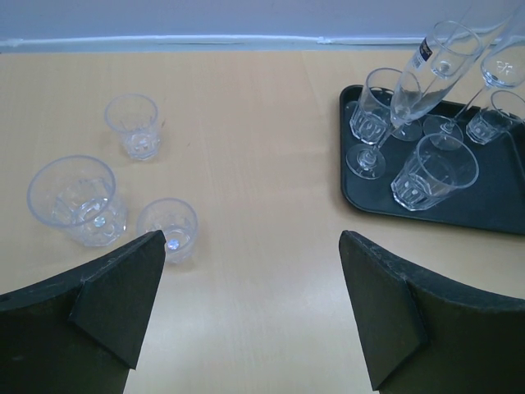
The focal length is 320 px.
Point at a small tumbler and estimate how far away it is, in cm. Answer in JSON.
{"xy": [132, 114], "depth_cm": 43.8}
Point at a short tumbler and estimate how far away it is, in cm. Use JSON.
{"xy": [74, 199], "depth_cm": 40.1}
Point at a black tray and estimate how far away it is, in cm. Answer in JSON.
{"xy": [490, 205], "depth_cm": 49.4}
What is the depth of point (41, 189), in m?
0.333
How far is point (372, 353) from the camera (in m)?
0.110
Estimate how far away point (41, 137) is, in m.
0.445
